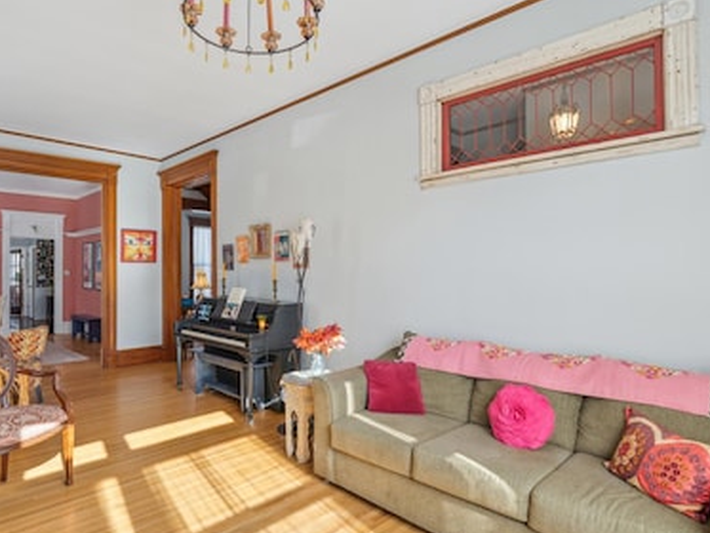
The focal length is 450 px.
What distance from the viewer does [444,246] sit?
331 centimetres

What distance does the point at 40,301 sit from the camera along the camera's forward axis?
9.03m

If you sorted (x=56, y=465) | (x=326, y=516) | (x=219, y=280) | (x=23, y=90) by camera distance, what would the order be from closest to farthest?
1. (x=326, y=516)
2. (x=56, y=465)
3. (x=23, y=90)
4. (x=219, y=280)

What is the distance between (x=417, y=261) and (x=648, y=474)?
6.25 feet

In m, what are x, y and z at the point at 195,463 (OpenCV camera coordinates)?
(-1.11, 1.35, 2.93)

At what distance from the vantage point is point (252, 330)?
4.05 meters

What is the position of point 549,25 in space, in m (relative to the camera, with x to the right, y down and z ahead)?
(1.14, -1.44, 2.90)

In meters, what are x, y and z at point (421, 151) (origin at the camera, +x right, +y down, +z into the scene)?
(0.46, -0.84, 3.44)

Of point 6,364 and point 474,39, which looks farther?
point 474,39

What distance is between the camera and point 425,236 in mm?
3407

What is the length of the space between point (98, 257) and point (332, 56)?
6.68m

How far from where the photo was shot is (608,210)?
8.72ft

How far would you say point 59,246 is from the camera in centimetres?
836

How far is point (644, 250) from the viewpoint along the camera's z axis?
2.55m

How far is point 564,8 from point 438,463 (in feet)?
8.79

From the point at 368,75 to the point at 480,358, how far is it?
96.7 inches

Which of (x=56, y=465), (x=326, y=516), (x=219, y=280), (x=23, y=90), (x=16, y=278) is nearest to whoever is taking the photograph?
(x=326, y=516)

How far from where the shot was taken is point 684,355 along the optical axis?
243 centimetres

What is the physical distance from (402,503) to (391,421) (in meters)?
0.45

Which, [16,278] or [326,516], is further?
[16,278]

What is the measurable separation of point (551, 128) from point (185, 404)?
3834 mm

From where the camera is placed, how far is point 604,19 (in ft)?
8.91
